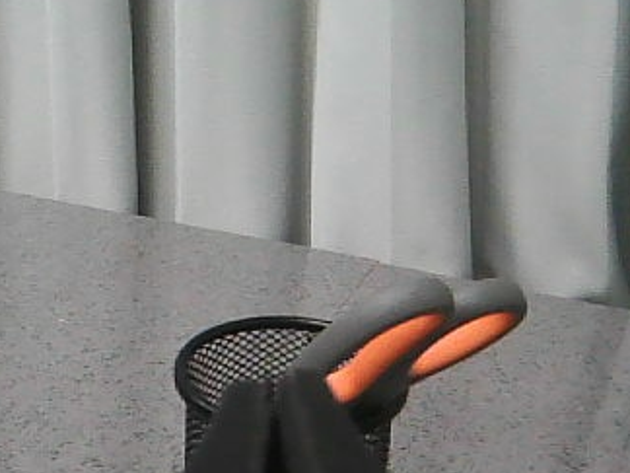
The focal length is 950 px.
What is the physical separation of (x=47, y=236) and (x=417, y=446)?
375 millimetres

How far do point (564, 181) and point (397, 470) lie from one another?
1.050 ft

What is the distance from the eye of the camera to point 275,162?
0.76 meters

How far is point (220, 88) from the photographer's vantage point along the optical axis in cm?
74.2

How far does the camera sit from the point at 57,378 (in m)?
0.54

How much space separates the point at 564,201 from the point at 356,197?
0.16m

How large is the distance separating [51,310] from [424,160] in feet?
0.94

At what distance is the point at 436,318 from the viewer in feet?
0.92

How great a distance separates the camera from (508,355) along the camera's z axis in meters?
0.61

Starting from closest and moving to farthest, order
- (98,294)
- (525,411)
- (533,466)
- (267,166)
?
(533,466), (525,411), (98,294), (267,166)

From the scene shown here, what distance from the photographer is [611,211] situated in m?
0.72

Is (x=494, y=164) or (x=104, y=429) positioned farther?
(x=494, y=164)

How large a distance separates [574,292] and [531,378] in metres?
0.18

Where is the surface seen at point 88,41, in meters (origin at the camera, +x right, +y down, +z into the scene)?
(-0.183, -0.157, 0.756)

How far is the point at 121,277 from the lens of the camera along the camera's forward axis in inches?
26.75

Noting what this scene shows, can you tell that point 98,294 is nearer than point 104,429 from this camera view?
No

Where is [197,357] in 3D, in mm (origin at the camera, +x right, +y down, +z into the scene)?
(-47, 48, 382)

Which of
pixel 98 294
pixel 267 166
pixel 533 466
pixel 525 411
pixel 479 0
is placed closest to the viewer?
pixel 533 466

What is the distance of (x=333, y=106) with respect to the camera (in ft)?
2.38

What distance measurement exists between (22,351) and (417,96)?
0.33m

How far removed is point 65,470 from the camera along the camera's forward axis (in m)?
0.46

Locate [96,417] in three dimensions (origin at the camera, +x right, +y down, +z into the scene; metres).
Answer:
(-0.116, 0.095, 0.506)

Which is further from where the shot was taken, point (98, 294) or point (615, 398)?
point (98, 294)
